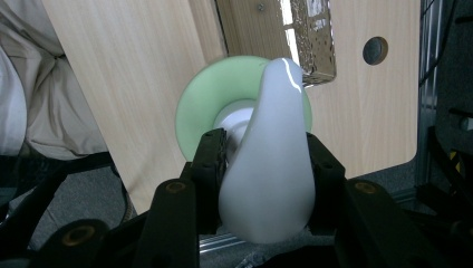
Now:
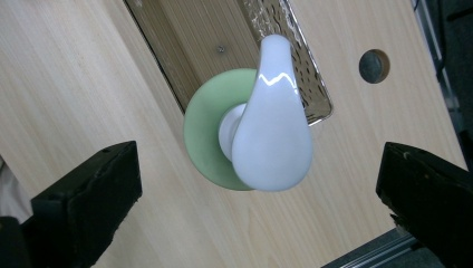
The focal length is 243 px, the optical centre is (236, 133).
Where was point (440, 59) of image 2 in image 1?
[435, 58]
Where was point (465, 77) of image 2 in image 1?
[451, 79]
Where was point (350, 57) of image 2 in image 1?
[359, 39]
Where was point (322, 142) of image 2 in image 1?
[319, 102]
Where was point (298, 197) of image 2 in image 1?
hidden
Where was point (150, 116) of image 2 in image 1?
[191, 50]
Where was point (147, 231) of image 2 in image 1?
[171, 141]
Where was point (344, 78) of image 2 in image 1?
[349, 55]
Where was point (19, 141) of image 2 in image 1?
[81, 47]
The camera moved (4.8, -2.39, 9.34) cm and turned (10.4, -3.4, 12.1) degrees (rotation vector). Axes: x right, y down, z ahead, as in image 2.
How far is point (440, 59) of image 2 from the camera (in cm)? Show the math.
In image 1: (435, 58)
Lens distortion: small
With the camera's turn undone = (435, 58) rotated by (-10.4, 3.4, -12.1) degrees = (433, 61)
Disparity in x = 433 - 440 = -7 px, too small to triangulate
Depth by eye: about 101.9 cm
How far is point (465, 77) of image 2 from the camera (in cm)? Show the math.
In image 1: (451, 79)
Lens distortion: small
With the camera's turn undone = (451, 79) rotated by (-10.4, 3.4, -12.1) degrees = (456, 76)
Disparity in x = 456 - 465 = -9 px, too small to triangulate
Depth by eye: about 104.3 cm
